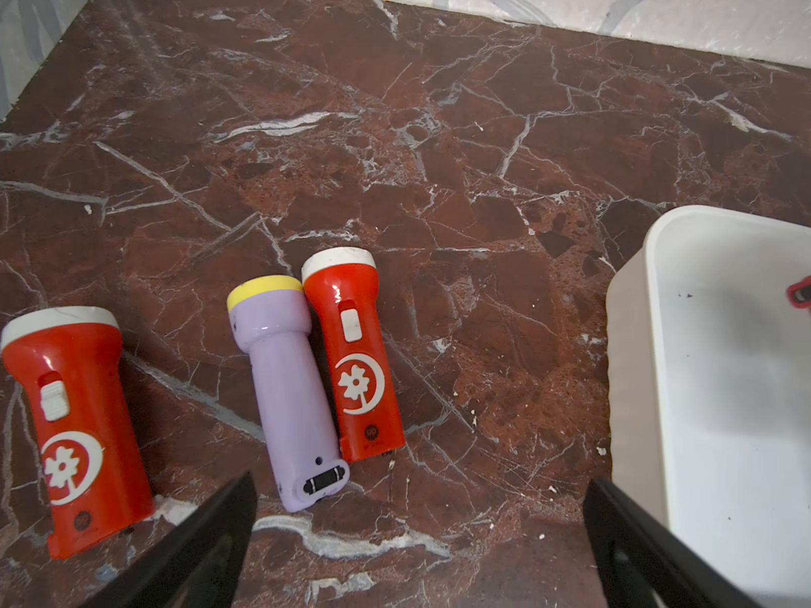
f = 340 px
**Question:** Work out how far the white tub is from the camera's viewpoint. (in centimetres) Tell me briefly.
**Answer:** About 23.1 cm from the camera.

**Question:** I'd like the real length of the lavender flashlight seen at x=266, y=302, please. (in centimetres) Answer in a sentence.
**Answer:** I'd put the lavender flashlight seen at x=266, y=302 at 11.7 cm.

